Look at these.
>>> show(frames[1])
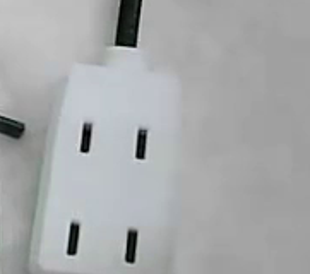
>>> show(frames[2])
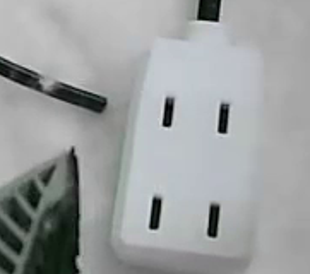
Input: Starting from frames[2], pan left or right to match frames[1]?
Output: Right
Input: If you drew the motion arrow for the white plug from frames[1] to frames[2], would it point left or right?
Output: Right
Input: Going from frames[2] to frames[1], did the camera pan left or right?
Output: Right
